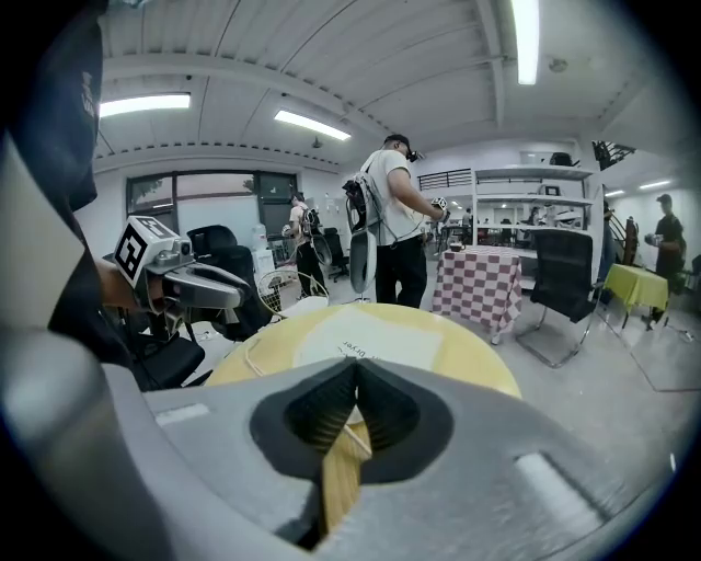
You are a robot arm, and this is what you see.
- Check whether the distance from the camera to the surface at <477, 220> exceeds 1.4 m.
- yes
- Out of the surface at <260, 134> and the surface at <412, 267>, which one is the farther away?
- the surface at <260, 134>
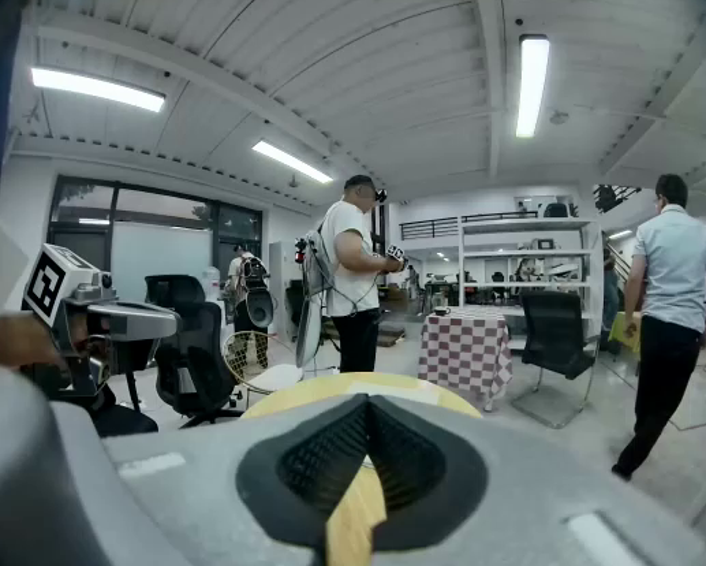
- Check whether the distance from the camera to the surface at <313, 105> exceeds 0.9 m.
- yes
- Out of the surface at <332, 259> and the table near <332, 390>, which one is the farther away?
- the surface at <332, 259>
